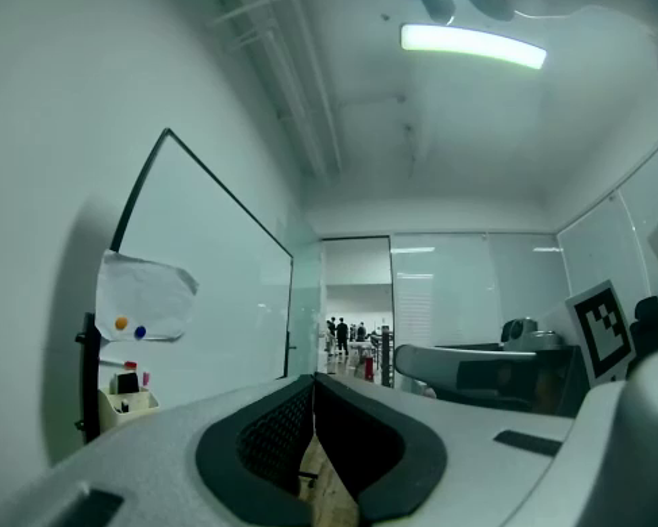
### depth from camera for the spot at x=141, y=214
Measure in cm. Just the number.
40.9

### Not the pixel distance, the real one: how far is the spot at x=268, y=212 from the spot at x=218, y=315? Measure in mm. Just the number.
1371

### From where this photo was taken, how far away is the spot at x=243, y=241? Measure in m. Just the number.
0.925

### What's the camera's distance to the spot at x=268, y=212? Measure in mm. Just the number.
1879

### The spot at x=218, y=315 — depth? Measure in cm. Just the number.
70.8

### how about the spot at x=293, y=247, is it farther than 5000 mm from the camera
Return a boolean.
false

